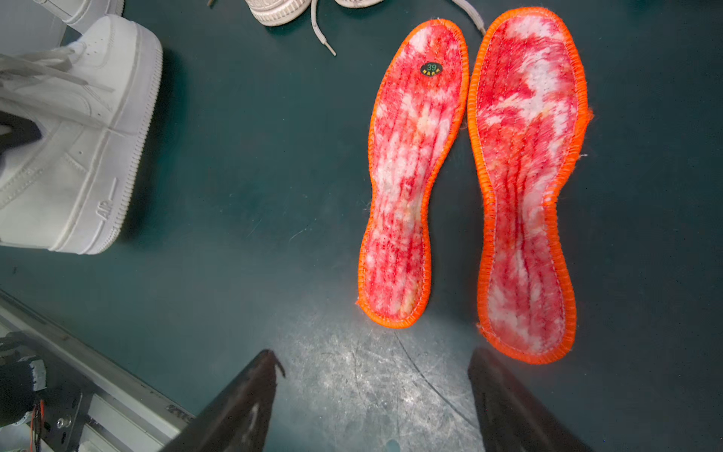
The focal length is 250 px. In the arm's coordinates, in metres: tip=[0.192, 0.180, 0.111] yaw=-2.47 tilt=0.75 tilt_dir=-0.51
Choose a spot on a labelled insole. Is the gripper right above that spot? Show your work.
Labelled insole: at (420, 106)
Where the gripper would land: (420, 325)
Offset right in the image ~ 0.009 m
Offset up in the image ~ 0.163 m
Image right, in the arm's axes = (cos(yaw), sin(yaw)) = (cos(-2.47), sin(-2.47)) = (-0.783, -0.622)
Image up, in the arm's axes = (-sin(yaw), cos(yaw)) = (0.622, -0.783)
Move = offset right * image right + offset up * image up = 0.009 * (-0.783, -0.622) + 0.163 * (0.622, -0.783) = (0.094, -0.133) m
Target = tip + move = (0.192, 0.180) + (0.094, -0.133) = (0.286, 0.047) m
Length of the move = sqrt(0.094**2 + (-0.133)**2) = 0.163 m
Lined up (within 0.02 m)? 0.163 >= 0.02, so no
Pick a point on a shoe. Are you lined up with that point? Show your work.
Shoe: at (84, 88)
Where the gripper would land: (420, 325)
Offset right in the image ~ -0.317 m
Offset up in the image ~ 0.207 m
Image right, in the arm's axes = (cos(yaw), sin(yaw)) = (cos(-2.47), sin(-2.47)) = (-0.783, -0.622)
Image up, in the arm's axes = (-sin(yaw), cos(yaw)) = (0.622, -0.783)
Move = offset right * image right + offset up * image up = -0.317 * (-0.783, -0.622) + 0.207 * (0.622, -0.783) = (0.377, 0.035) m
Target = tip + move = (0.192, 0.180) + (0.377, 0.035) = (0.569, 0.215) m
Length of the move = sqrt(0.377**2 + 0.035**2) = 0.379 m
Lined up (within 0.02 m)? 0.379 >= 0.02, so no
